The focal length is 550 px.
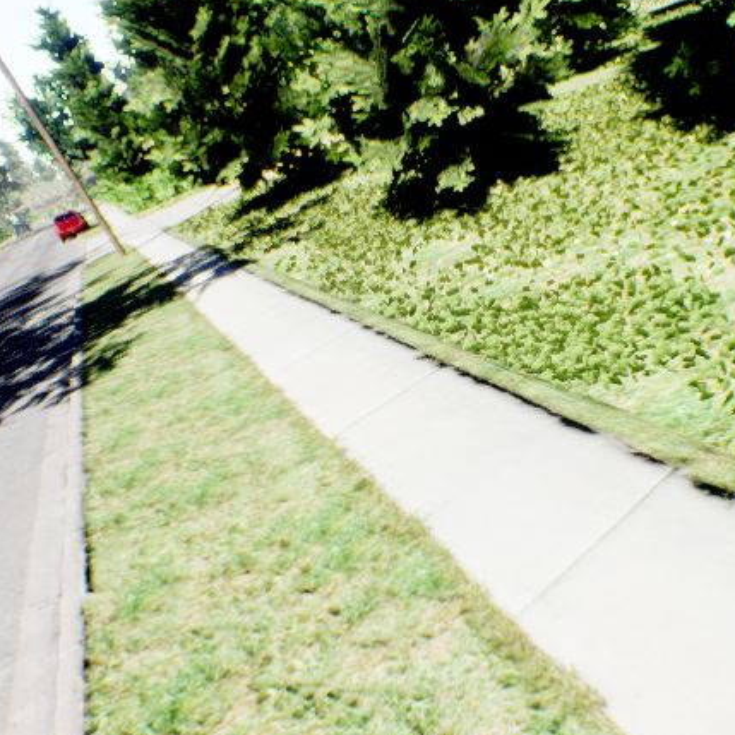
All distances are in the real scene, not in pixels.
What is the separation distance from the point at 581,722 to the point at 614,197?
21.0 ft

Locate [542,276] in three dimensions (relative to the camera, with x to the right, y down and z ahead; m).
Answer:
(1.86, -0.96, 5.62)

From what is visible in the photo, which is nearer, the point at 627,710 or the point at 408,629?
the point at 627,710

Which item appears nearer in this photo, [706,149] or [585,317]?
[585,317]

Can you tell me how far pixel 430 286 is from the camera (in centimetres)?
660

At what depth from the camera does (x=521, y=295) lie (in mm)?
5328

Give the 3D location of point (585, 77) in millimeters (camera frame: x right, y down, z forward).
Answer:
(6962, -9244, 16775)

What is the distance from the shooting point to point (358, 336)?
19.4 feet

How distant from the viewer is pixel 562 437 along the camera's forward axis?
10.9ft

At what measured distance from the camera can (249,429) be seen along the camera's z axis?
200 inches

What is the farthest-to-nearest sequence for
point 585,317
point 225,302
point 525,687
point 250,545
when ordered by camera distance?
point 225,302
point 585,317
point 250,545
point 525,687

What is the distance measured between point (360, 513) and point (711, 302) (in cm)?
308

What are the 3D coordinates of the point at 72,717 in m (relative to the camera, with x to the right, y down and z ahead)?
(-1.53, 1.84, 3.08)

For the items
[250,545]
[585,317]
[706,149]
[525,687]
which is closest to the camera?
[525,687]

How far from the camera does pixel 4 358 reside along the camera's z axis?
1259cm

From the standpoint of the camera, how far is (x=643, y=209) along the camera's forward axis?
599cm

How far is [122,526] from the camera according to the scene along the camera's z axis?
452 centimetres

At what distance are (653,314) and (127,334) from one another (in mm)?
8473

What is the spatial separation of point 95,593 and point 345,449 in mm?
1907

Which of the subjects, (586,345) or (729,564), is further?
(586,345)

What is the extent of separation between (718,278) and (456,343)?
7.47 ft

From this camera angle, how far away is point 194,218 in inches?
887

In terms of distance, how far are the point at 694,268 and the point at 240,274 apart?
26.2 feet
